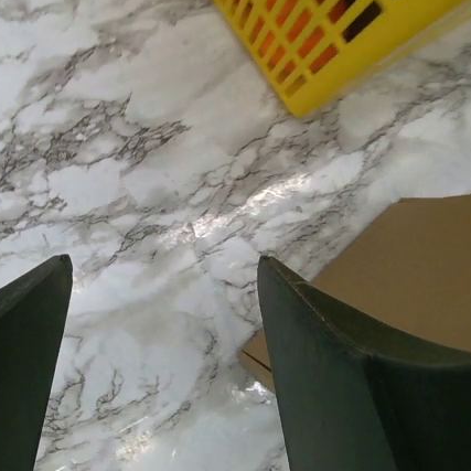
> From the wrist camera view, is the box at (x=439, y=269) on the gripper's left side?
No
> Where does the yellow basket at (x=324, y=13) sit, left or right, with respect to the gripper? Answer in a sentence.
With the gripper as reference, the yellow basket sits to the right.
> what's the forward distance to the yellow basket from the fingertips along the gripper's axis
Use metres. A rough figure will do. Answer in a sentence.
Depth-wise, along the approach, the yellow basket lies in front of the fingers by 0.19 meters.
